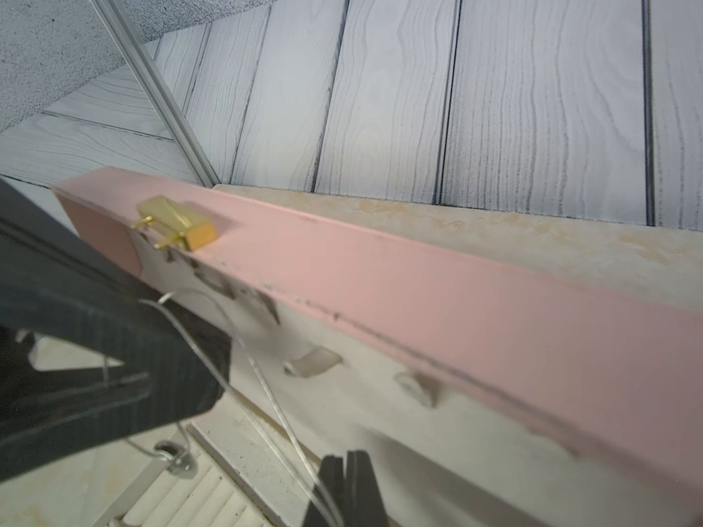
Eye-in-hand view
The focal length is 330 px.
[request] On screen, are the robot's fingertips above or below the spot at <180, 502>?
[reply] Above.
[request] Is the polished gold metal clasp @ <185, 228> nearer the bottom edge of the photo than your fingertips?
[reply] No.
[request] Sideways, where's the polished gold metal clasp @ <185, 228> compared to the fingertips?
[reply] 38 millimeters to the left.
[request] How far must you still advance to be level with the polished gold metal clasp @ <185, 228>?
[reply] Roughly 15 millimeters.
